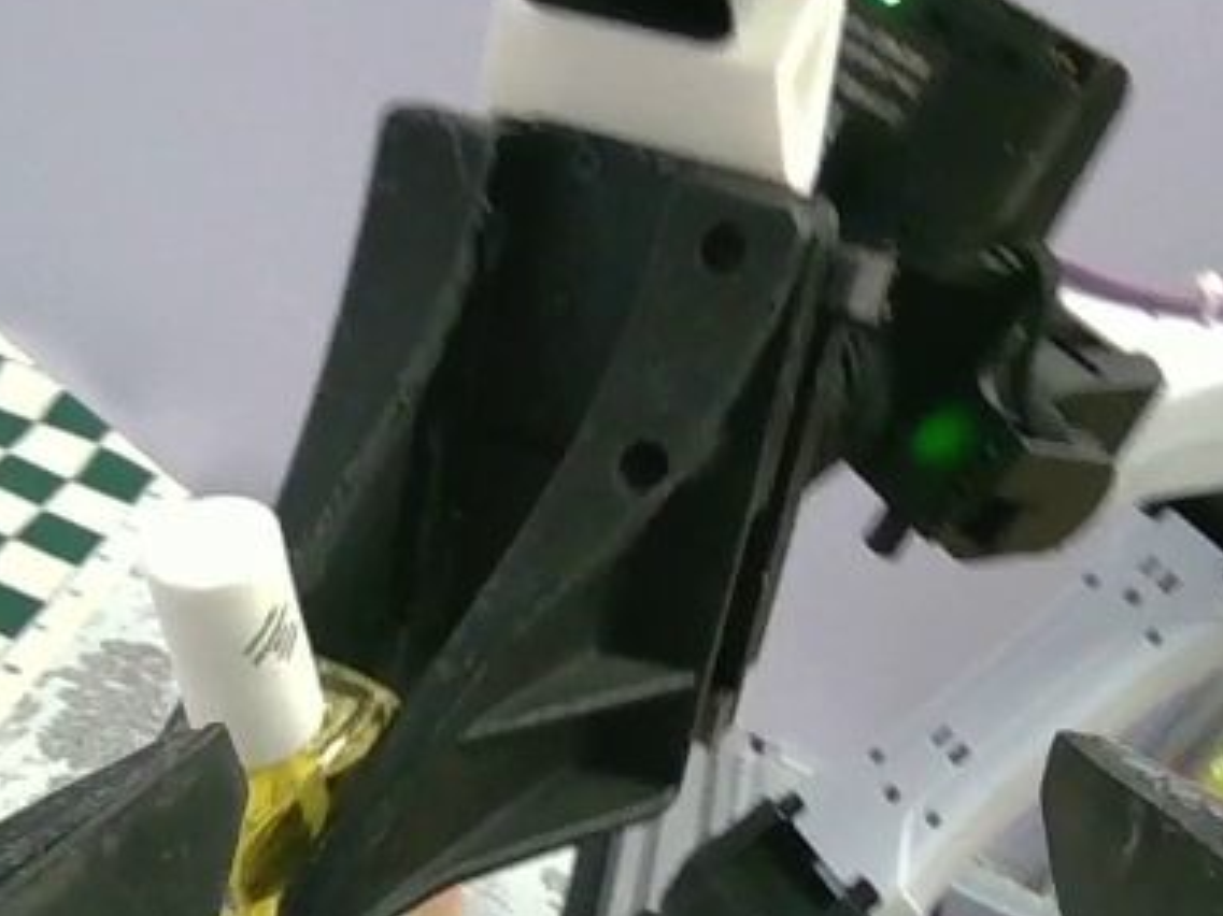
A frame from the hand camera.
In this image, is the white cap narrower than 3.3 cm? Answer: Yep.
